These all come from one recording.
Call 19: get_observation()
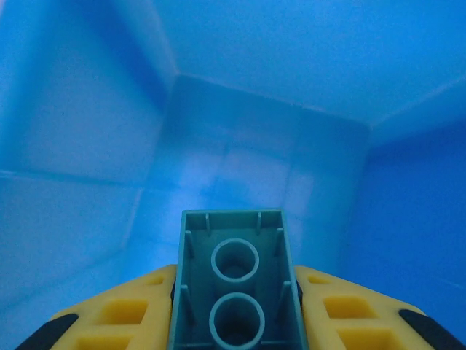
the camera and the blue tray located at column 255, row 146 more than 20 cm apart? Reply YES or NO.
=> NO
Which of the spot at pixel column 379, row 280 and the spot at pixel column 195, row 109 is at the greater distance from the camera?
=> I think the spot at pixel column 195, row 109.
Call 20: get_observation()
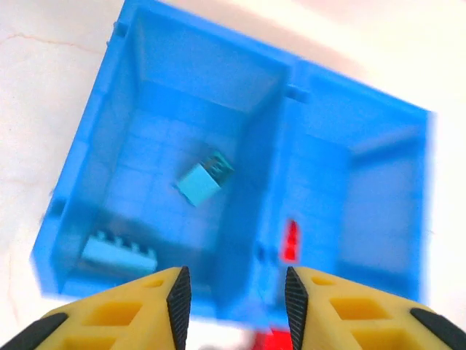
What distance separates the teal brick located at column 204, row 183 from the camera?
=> Roughly 28.6 cm.
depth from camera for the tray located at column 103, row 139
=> Roughly 22.6 cm.
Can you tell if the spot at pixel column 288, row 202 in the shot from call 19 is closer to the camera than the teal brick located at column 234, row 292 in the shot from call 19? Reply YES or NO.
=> NO
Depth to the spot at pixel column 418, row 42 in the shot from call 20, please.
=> The depth is 38.4 cm.
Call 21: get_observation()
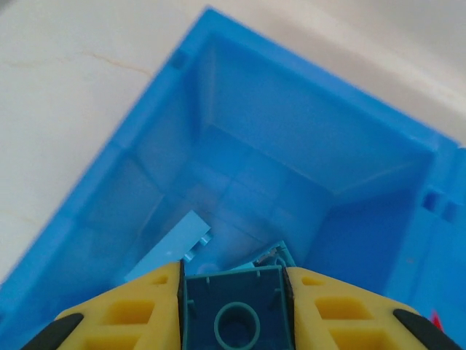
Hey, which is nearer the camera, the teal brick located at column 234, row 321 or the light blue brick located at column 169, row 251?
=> The teal brick is in front.
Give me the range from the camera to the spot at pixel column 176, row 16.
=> 27.8 cm.
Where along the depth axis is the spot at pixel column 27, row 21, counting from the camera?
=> Approximately 26.0 cm.
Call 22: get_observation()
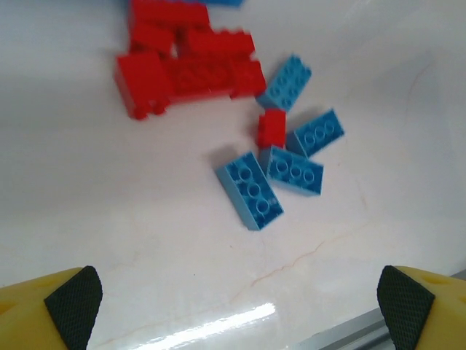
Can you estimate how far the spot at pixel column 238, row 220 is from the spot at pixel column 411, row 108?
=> Just about 32.3 cm.
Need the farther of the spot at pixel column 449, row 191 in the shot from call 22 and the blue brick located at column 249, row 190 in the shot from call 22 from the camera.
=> The farther one is the spot at pixel column 449, row 191 in the shot from call 22.
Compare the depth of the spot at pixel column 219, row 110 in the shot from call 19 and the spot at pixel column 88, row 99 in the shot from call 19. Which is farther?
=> The spot at pixel column 219, row 110 in the shot from call 19 is the farther one.
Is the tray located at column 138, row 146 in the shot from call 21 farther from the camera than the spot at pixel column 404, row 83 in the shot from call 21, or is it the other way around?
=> Farther: the spot at pixel column 404, row 83 in the shot from call 21
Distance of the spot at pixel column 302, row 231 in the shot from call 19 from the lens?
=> Maybe 16.8 cm.
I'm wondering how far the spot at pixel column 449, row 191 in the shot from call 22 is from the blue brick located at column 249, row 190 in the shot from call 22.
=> About 34.9 cm apart.
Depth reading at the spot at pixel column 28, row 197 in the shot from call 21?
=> Roughly 22.3 cm from the viewpoint.
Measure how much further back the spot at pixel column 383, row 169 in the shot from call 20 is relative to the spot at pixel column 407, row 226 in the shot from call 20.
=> Approximately 4.7 cm.
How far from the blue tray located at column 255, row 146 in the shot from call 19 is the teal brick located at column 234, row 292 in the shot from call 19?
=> approx 10.5 cm
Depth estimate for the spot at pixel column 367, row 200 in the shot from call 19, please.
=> I'd say 15.8 cm.
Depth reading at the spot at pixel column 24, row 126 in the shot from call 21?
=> 23.7 cm from the camera.
